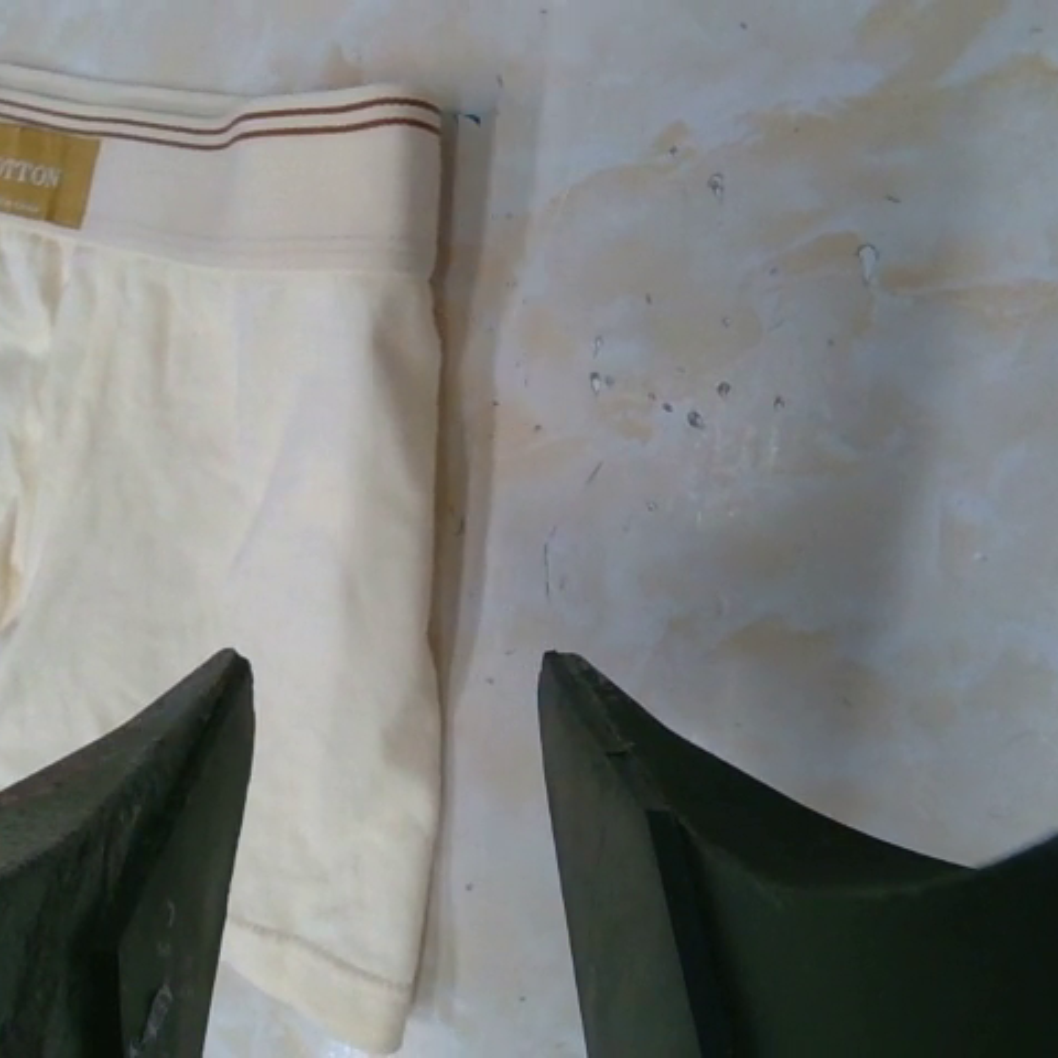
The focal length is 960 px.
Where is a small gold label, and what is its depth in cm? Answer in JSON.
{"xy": [25, 166], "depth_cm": 26.1}
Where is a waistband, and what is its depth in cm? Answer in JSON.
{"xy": [285, 181], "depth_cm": 21.9}
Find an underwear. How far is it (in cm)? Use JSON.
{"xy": [38, 375], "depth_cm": 26.5}
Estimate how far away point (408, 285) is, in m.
0.206
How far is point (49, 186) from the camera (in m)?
0.257
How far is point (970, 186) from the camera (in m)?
0.153
